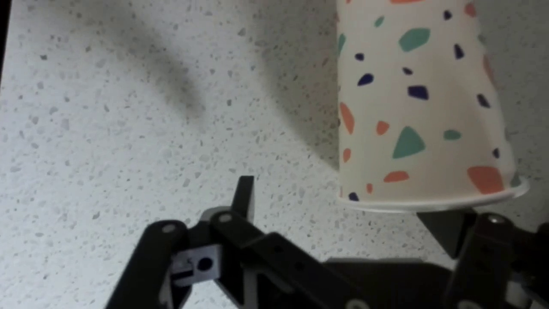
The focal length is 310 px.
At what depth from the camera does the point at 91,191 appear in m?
0.180

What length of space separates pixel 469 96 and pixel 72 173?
0.655ft

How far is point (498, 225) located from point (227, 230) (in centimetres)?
9.5

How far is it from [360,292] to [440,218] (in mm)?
86

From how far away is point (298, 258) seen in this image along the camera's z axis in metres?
0.088

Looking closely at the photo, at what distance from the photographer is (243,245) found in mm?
94

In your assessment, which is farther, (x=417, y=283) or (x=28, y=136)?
(x=28, y=136)

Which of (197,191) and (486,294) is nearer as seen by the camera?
(486,294)

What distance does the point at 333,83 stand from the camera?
19.6 centimetres

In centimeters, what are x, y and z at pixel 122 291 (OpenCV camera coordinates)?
(-4.0, 3.5, 8.1)

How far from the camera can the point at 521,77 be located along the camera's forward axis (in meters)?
0.219

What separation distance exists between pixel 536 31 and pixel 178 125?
24.7cm

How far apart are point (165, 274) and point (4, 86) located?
0.153 meters

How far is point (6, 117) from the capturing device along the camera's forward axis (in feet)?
0.549

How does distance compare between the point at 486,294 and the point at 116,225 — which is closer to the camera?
the point at 486,294

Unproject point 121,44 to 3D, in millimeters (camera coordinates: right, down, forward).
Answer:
(-85, -61, 172)

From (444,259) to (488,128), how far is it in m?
0.144

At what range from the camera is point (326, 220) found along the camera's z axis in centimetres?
20.8

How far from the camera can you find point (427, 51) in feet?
0.408

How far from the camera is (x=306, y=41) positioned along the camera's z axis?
18.9cm

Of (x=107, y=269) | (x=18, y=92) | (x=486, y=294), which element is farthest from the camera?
(x=107, y=269)

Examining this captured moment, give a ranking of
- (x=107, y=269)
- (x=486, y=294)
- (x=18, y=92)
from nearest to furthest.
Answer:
1. (x=486, y=294)
2. (x=18, y=92)
3. (x=107, y=269)

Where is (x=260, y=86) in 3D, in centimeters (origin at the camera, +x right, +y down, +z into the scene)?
(-1.0, -4.1, 18.8)
